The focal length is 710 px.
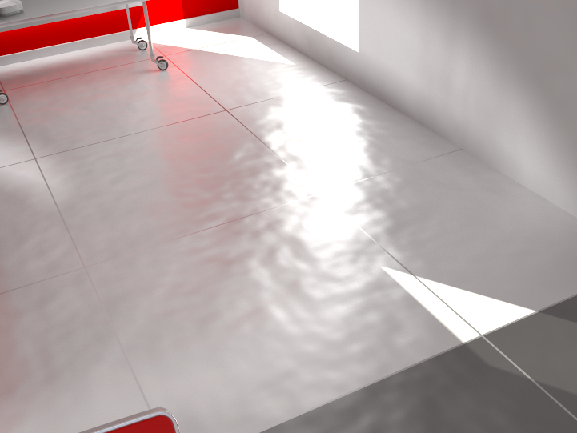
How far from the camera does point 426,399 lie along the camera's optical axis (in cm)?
301

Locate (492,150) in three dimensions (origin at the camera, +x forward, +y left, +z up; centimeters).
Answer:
(458, -131, 42)

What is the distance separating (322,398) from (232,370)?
0.43m

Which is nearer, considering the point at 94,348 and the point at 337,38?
the point at 94,348

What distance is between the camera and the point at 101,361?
129 inches

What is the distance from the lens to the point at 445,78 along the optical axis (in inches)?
189

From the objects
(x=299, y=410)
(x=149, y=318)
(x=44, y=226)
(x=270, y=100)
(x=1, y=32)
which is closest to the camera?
(x=299, y=410)

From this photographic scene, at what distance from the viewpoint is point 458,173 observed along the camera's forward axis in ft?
15.1

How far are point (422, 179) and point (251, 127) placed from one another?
4.70ft

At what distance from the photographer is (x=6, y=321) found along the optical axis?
3.55m

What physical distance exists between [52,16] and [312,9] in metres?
2.41

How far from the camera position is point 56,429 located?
295cm

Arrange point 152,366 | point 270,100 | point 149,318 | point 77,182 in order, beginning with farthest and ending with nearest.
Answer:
point 270,100
point 77,182
point 149,318
point 152,366

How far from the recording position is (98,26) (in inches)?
275

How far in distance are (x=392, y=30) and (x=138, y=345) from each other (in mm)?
3058

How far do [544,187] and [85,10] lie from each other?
12.8 ft

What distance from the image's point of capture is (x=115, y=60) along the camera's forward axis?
6696 millimetres

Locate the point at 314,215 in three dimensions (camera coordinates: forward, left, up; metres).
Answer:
(4.24, -0.16, 0.01)

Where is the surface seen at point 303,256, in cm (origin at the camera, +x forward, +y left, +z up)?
(390, -8, -22)

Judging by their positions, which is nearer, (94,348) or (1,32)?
(94,348)

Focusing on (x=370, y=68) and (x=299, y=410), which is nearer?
(x=299, y=410)

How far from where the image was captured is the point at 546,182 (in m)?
4.23

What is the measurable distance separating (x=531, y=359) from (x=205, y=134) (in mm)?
2950
